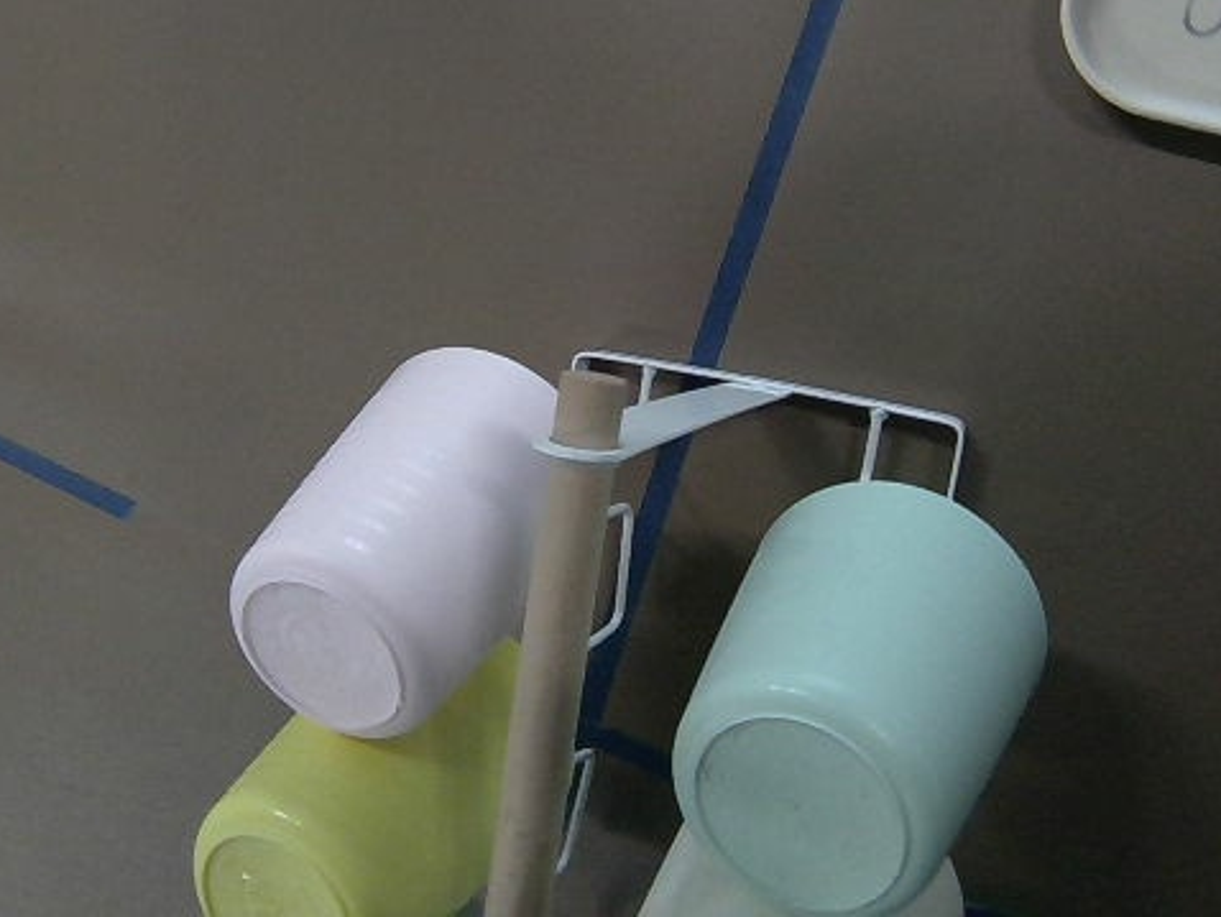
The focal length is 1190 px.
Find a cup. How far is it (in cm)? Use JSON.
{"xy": [877, 655], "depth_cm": 24.4}
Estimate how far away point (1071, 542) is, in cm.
36.8
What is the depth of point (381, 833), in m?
0.298
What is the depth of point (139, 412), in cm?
49.2
